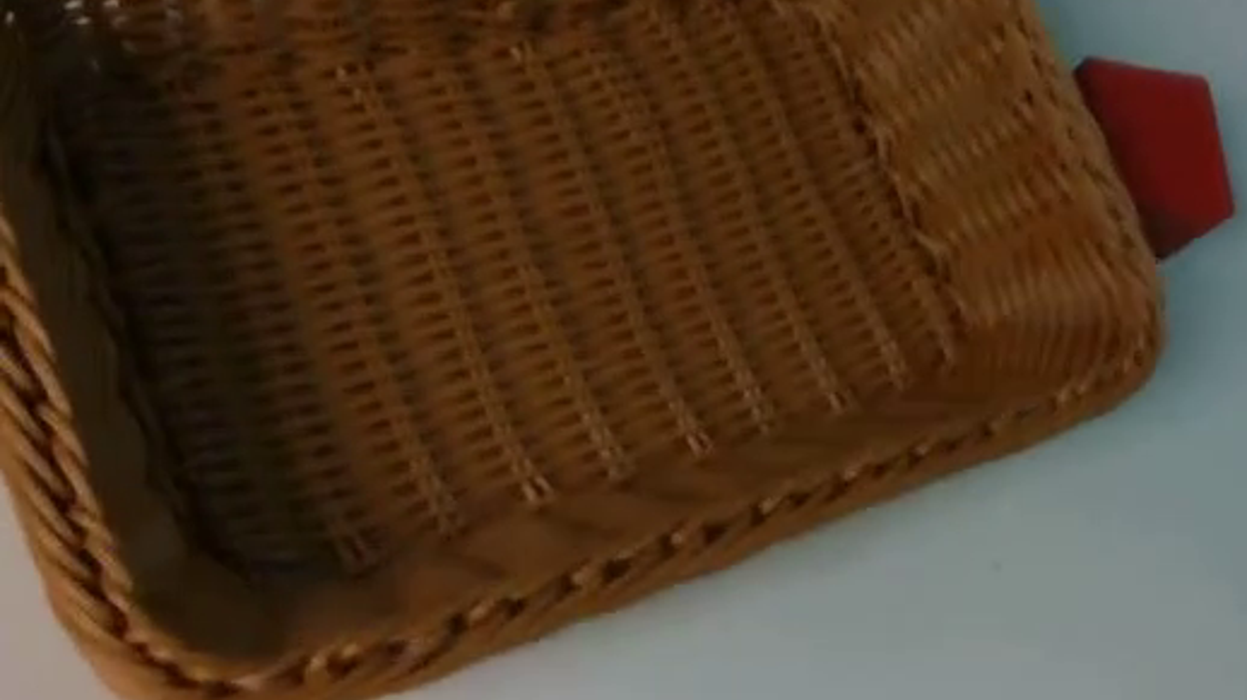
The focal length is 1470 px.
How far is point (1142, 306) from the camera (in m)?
0.434
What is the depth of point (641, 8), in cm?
46.5
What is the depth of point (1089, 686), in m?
0.457
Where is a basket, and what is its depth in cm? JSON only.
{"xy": [605, 549], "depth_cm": 34.0}
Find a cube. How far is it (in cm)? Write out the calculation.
Location: (1156, 152)
Edge pixels: (1134, 66), (1208, 231)
Apparent span = sqrt((1208 - 1134)^2 + (231 - 66)^2) = 181 px
Real span ≈ 6.2 cm
Depth = focal length * real span / apparent span = 1470 * 6.2 / 181 = 50.4 cm
